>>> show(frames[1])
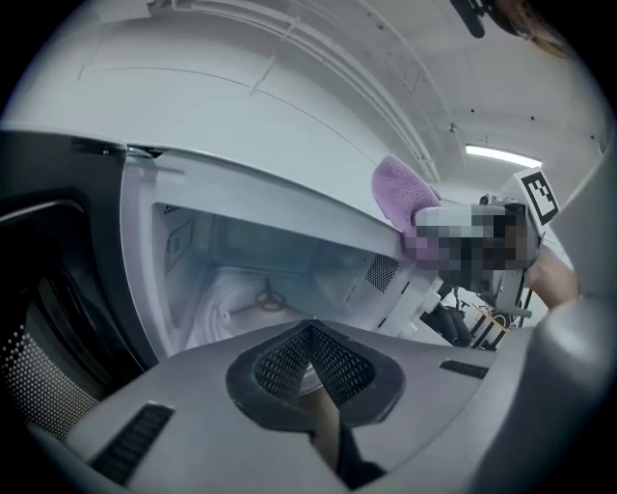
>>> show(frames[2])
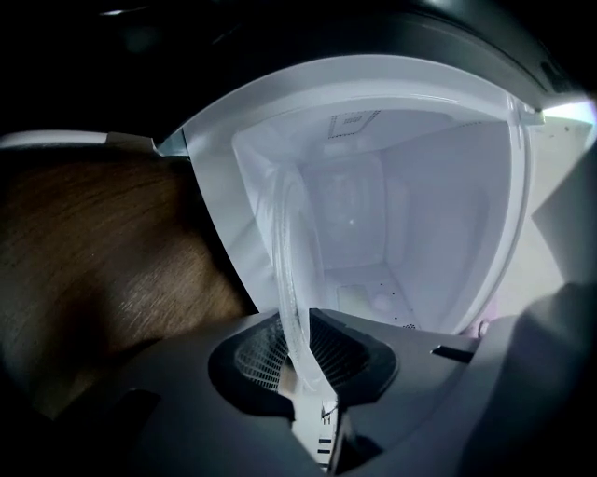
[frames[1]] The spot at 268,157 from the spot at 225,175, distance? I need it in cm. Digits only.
180.2
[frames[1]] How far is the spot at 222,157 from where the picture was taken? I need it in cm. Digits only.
6.3
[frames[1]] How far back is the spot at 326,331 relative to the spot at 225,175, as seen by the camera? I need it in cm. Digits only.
2.2
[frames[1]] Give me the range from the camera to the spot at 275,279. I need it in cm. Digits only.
35.7
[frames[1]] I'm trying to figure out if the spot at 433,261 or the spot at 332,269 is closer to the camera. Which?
spot at 433,261
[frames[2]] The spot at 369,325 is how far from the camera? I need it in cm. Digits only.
7.0
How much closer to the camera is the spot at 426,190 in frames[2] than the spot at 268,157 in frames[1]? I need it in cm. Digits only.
132.4
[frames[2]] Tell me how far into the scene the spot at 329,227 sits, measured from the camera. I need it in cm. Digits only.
34.7
